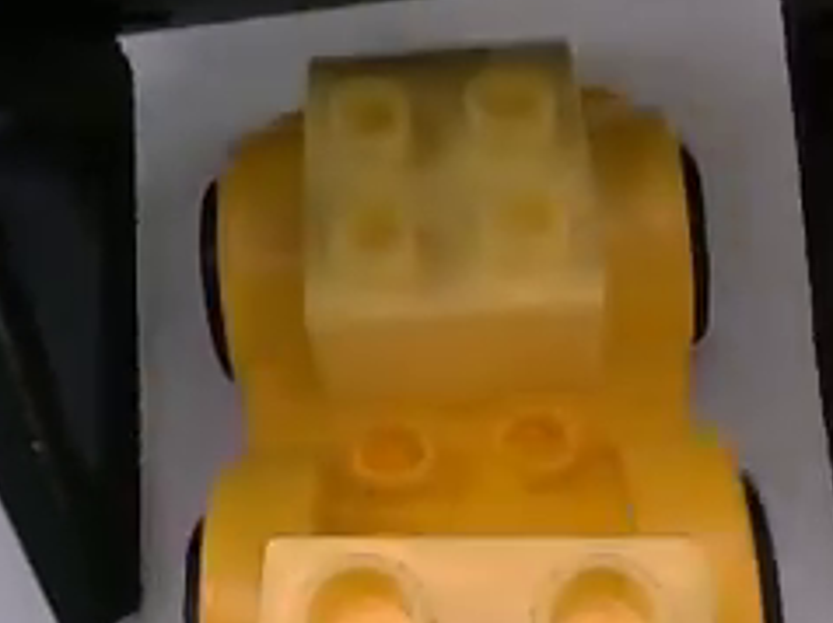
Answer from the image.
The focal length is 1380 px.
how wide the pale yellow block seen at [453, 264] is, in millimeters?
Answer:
27 millimeters
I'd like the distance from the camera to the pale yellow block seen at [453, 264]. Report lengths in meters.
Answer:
0.13 meters
